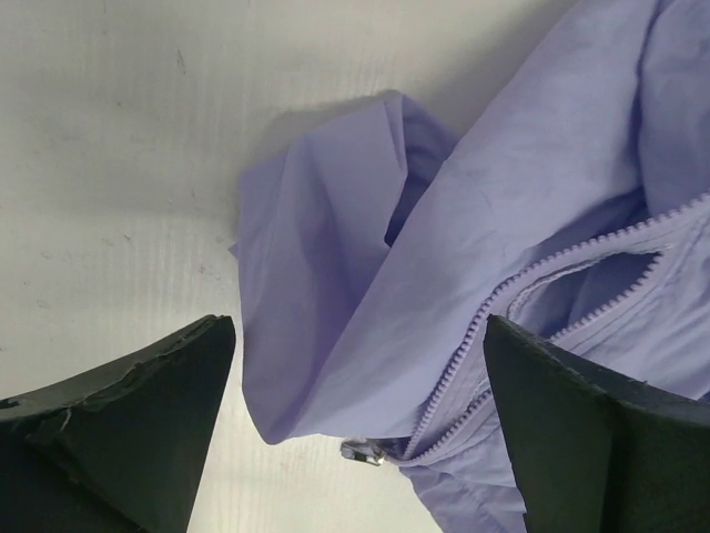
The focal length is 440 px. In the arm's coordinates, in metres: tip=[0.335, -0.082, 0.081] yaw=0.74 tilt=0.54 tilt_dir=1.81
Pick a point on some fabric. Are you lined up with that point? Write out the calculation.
Fabric: at (358, 260)
Going straight down, the gripper lands at: (319, 255)
Gap right in the image ≈ 0.009 m
Gap up in the image ≈ 0.012 m
Image right, in the arm's axes = (cos(yaw), sin(yaw)) = (cos(0.74), sin(0.74)) = (0.738, 0.674)
Image up, in the arm's axes = (-sin(yaw), cos(yaw)) = (-0.674, 0.738)
Move = gap right * image right + gap up * image up = 0.009 * (0.738, 0.674) + 0.012 * (-0.674, 0.738) = (-0.001, 0.015) m
Target = tip + move = (0.335, -0.082) + (-0.001, 0.015) = (0.334, -0.067) m
Distance to move = sqrt((-0.001)^2 + 0.015^2) = 0.015 m
Lined up (within 0.02 m)? 0.015 < 0.02, so yes
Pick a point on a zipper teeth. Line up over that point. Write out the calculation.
Zipper teeth: at (647, 224)
Going straight down, the gripper lands at: (319, 255)
Gap right in the image ≈ 0.117 m
Gap up in the image ≈ 0.026 m
Image right, in the arm's axes = (cos(yaw), sin(yaw)) = (cos(0.74), sin(0.74)) = (0.738, 0.674)
Image up, in the arm's axes = (-sin(yaw), cos(yaw)) = (-0.674, 0.738)
Move = gap right * image right + gap up * image up = 0.117 * (0.738, 0.674) + 0.026 * (-0.674, 0.738) = (0.069, 0.098) m
Target = tip + move = (0.335, -0.082) + (0.069, 0.098) = (0.404, 0.016) m
Distance to move = sqrt(0.069^2 + 0.098^2) = 0.120 m
Lined up before the move (within 0.02 m)? 0.120 >= 0.02, so no
